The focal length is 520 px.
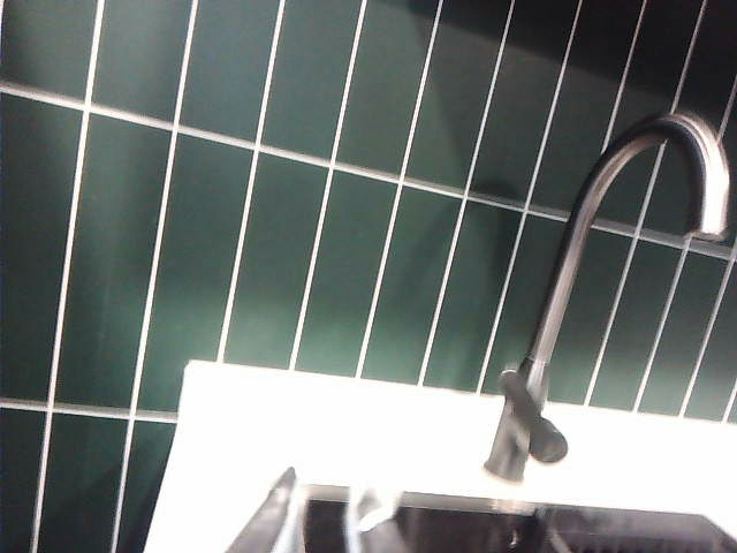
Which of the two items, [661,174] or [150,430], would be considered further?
[661,174]

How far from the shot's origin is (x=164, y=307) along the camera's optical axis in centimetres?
53.8

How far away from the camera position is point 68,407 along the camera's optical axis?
53.6 cm

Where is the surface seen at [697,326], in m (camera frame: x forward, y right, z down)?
(0.697, 0.423, 0.065)

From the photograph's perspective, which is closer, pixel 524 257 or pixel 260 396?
pixel 260 396

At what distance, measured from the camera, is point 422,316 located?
0.605 m

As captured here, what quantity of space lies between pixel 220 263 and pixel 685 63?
1.889 feet

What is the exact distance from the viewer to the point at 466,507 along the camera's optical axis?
49.8 cm

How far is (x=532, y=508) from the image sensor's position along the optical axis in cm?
51.8

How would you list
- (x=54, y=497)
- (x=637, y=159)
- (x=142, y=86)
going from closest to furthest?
(x=142, y=86) < (x=54, y=497) < (x=637, y=159)

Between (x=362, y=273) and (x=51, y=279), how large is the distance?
0.307 metres

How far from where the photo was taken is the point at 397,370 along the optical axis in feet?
2.009

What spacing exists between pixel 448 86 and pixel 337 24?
12.9 cm

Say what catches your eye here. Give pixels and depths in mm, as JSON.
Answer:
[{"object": "curved faucet", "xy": [576, 265], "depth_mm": 536}]

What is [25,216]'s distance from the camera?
1.619 ft

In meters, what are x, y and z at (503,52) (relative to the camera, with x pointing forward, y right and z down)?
(0.561, 0.134, -0.241)

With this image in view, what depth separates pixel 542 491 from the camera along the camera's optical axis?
1.853 ft

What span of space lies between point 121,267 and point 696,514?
26.17 inches
